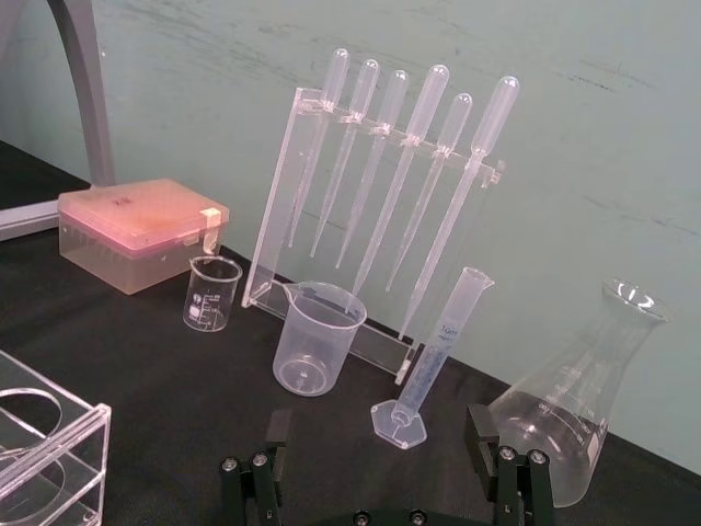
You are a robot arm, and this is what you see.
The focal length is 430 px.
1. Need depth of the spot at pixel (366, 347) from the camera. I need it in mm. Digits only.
381
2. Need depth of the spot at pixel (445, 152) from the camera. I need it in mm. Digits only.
307
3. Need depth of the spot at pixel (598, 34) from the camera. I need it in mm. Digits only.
497
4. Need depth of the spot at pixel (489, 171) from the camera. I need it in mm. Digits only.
299
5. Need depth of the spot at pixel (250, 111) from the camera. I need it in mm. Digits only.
680
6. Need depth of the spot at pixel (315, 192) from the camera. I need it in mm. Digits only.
690
